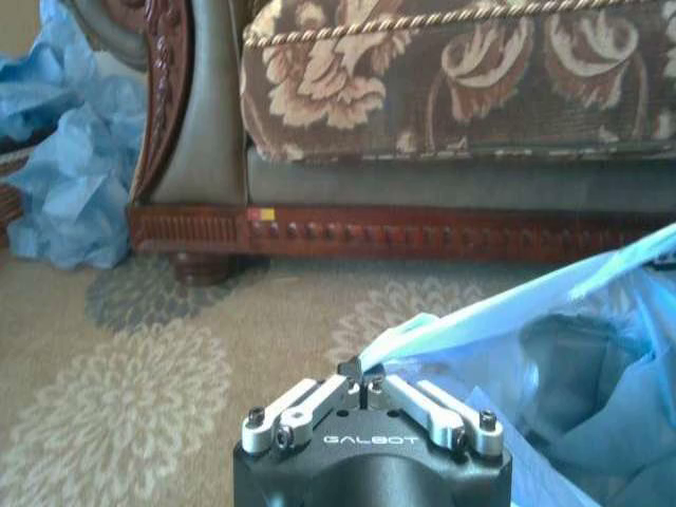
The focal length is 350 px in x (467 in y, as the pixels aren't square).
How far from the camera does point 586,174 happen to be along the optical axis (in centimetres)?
65.7

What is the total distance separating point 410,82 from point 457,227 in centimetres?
25.9

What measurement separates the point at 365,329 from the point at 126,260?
65.4cm

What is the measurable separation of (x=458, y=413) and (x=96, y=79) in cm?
137.6

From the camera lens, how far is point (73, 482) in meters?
0.468

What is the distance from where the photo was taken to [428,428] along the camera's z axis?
0.412ft

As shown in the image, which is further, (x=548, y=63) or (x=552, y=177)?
(x=552, y=177)

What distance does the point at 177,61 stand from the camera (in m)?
0.617

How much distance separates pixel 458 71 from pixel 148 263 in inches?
31.91

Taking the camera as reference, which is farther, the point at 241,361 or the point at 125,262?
the point at 125,262

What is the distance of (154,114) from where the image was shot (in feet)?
2.146

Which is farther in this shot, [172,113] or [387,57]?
[172,113]

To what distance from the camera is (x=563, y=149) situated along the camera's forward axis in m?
0.555

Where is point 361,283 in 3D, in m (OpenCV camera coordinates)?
(0.044, 0.047, 0.815)

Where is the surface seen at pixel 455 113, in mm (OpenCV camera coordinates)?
(179, -172, 548)

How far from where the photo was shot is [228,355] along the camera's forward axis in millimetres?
647

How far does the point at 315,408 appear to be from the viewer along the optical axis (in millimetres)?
134

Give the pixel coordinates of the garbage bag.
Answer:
(549,358)
